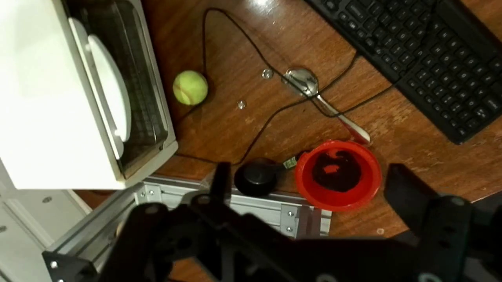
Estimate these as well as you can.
the tennis ball/the white toaster oven farther from lens: The tennis ball.
camera range to the black keyboard: 43.9 cm.
depth to the spoon: 49.9 cm.
distance camera to the black cup: 61.0 cm.
